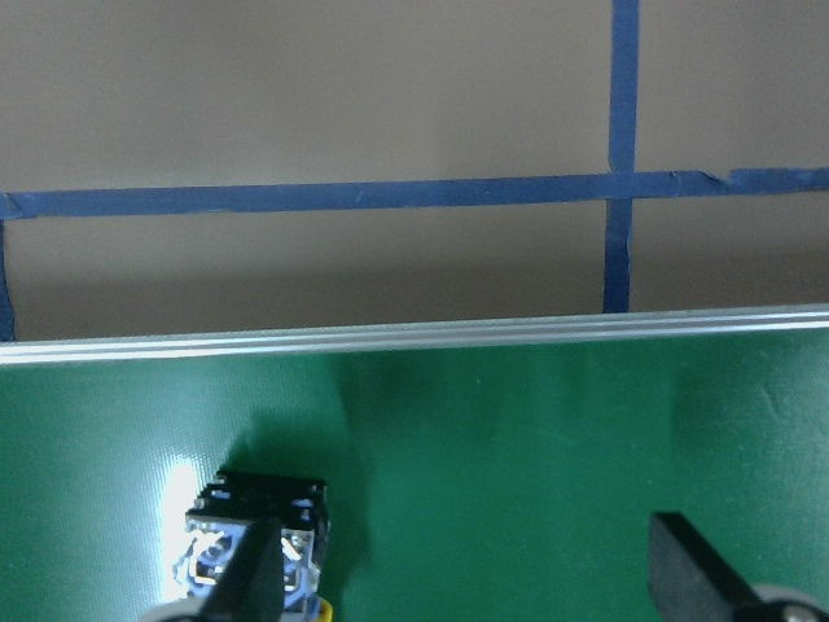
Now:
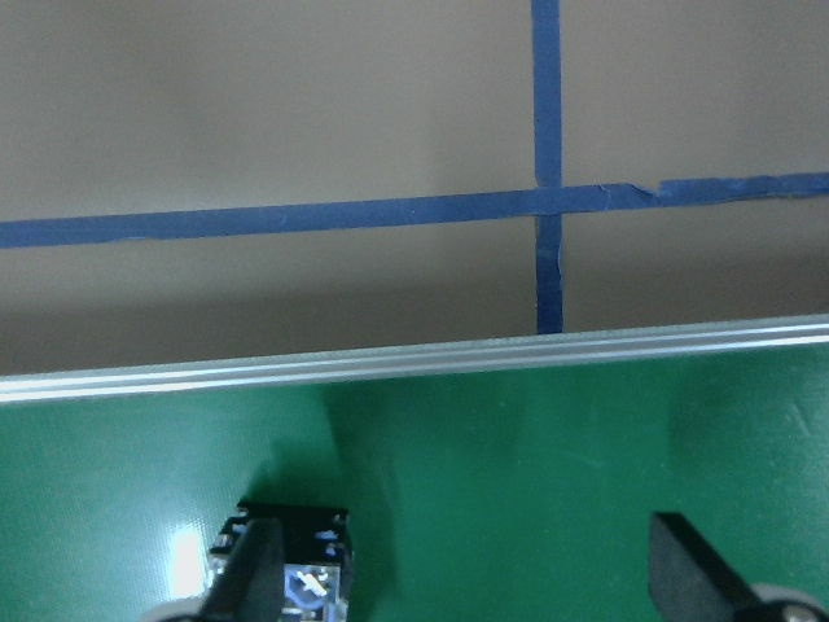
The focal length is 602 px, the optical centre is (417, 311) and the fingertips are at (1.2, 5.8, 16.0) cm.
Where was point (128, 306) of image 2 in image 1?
[200, 277]
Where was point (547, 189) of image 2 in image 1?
[619, 174]
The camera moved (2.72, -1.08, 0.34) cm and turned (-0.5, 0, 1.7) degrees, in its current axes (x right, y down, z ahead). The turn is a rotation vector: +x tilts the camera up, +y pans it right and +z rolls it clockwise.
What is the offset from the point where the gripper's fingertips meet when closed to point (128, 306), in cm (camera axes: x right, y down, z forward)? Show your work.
Same point in image 1: (200, 277)
Lens distortion: small
Corrected for the turn = (200, 277) rotated by (0.5, 0, -1.7) degrees = (199, 278)
Parallax in x = 199 - 128 = 71 px
Pixels from centre = 199 - 417 = -218 px
Depth = (focal length * move right - pixels from centre * move ahead) / parallax = (602 * 2.72 - (-218) * 0.34) / 71 = (1637.44 - (-74.12)) / 71 = 1711.56 / 71 = 24.1 cm
Right of the camera = (x - centre x) * depth / focal length = (128 - 417) * 24.1 / 602 = -11.6 cm
Down from the camera = (y - centre y) * depth / focal length = (306 - 311) * 24.1 / 602 = -0.2 cm
From the fingertips = (right, down, depth) - fingertips = (-11.6, -0.2, 24.1) - (1.2, 5.8, 16.0) = (-12.8, -6.0, 8.1) cm
Between the fingers? no
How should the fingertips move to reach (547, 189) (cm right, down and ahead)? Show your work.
Same point in image 1: (619, 174)
Lens distortion: small
Corrected for the turn = (619, 174) rotated by (0.5, 0, -1.7) degrees = (615, 163)
Parallax in x = 615 - 547 = 68 px
Pixels from centre = 615 - 417 = 198 px
Depth = (focal length * move right - pixels from centre * move ahead) / parallax = (602 * 2.72 - 198 * 0.34) / 68 = (1637.44 - 67.32) / 68 = 1570.12 / 68 = 23.1 cm
Right of the camera = (x - centre x) * depth / focal length = (547 - 417) * 23.1 / 602 = 5.0 cm
Down from the camera = (y - centre y) * depth / focal length = (189 - 311) * 23.1 / 602 = -4.7 cm
From the fingertips = (right, down, depth) - fingertips = (5.0, -4.7, 23.1) - (1.2, 5.8, 16.0) = (3.8, -10.5, 7.1) cm
Between the fingers? no
